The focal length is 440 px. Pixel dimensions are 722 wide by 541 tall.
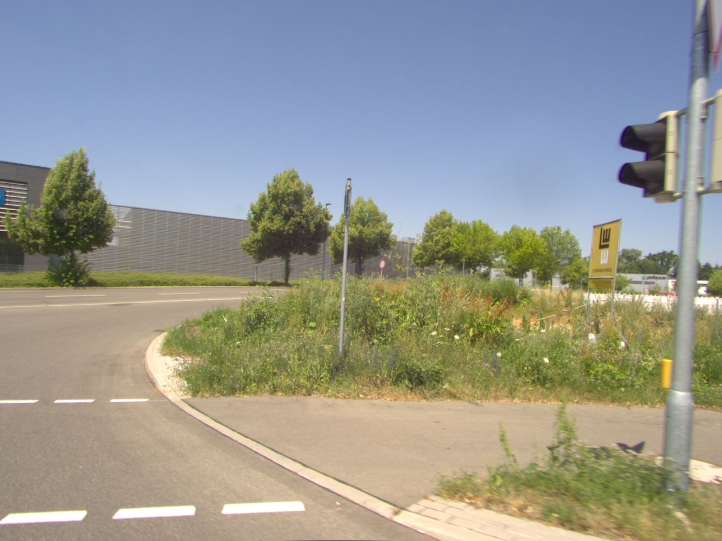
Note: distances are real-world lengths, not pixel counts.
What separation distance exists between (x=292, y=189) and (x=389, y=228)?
14.1m

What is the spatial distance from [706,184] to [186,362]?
8.36 meters

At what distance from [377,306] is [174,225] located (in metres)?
46.6

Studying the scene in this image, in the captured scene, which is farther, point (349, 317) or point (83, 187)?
point (83, 187)

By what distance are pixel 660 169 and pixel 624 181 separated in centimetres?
24

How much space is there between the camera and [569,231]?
73.8 meters

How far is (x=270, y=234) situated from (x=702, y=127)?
1434 inches

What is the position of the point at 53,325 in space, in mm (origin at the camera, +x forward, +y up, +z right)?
(13199, -1635, -9531)

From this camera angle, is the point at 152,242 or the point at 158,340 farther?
the point at 152,242

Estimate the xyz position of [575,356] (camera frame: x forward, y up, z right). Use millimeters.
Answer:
(7443, -1357, 3497)

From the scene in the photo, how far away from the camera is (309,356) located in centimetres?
774

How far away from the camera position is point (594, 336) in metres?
11.0

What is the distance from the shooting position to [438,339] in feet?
26.9

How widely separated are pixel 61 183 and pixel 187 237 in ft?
80.1

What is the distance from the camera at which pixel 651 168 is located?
3.33 m

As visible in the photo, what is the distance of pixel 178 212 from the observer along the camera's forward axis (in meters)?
50.0

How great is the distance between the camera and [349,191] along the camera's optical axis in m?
7.41

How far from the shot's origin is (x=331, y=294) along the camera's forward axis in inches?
544

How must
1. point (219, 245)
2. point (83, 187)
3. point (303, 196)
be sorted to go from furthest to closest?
point (219, 245) > point (303, 196) > point (83, 187)

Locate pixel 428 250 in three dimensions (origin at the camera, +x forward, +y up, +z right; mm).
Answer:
(60070, 2503, 9039)

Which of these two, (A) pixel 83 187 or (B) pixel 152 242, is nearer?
(A) pixel 83 187

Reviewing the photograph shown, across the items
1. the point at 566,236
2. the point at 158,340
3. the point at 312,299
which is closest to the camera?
the point at 158,340

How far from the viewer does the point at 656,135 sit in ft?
10.9
